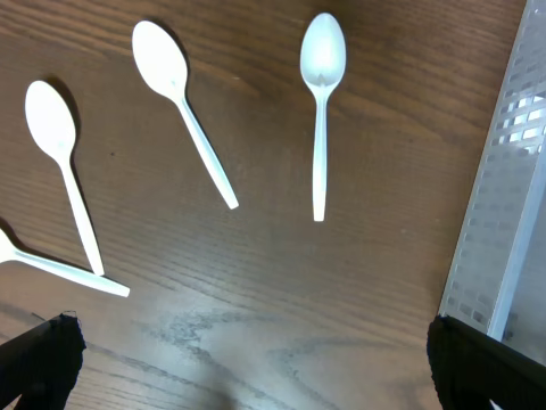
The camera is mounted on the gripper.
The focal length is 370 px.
Q1. The white spoon near x=322, y=46 on the left side of the tool? (yes/no)
A1. No.

Q2. How far forward is the white spoon near x=322, y=46, measured from the fingertips along where the gripper points?
A2. 10 inches.

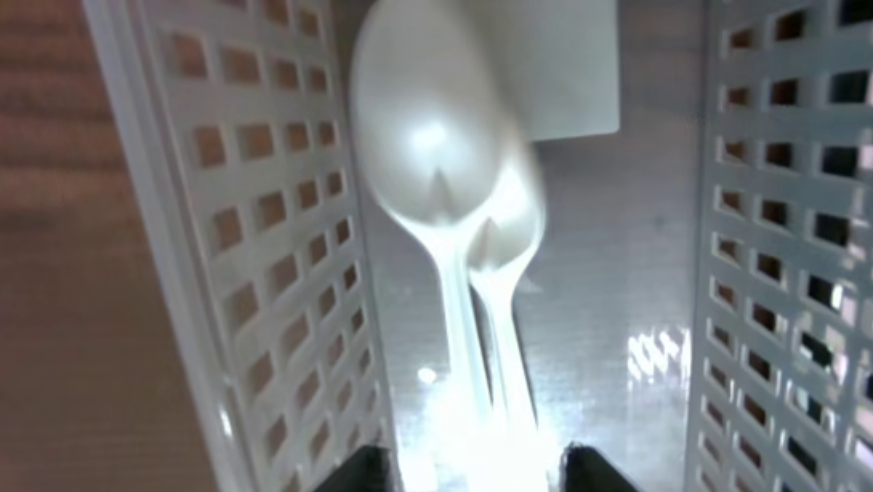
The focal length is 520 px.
Q3. The spoon near x=503, y=249 on the left side of the tool? (yes/no)
A3. No.

Q4. How far forward is the spoon near x=503, y=249, measured from the fingertips along where the gripper points?
A4. 3 inches.

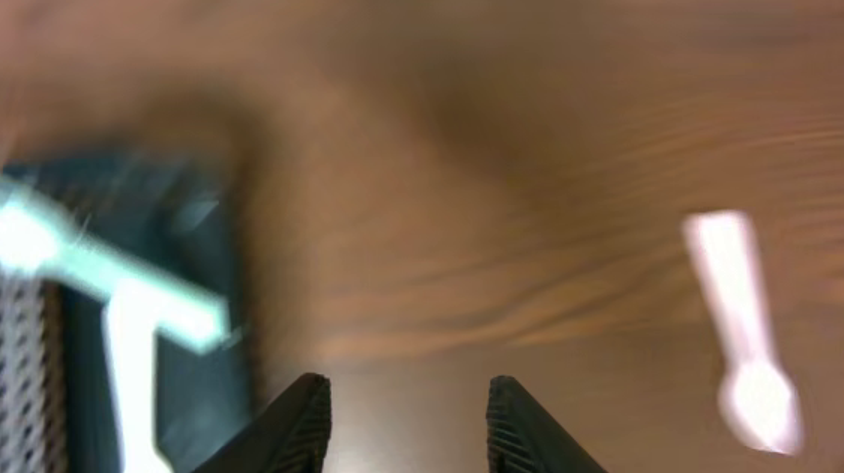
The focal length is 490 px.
Q5. The white plastic spoon near x=759, y=398 on the left side of the tool? (yes/no)
A5. No.

Q6. How far forward is the white plastic spoon near x=759, y=398, measured from the fingertips along where the gripper points?
A6. 7 inches.

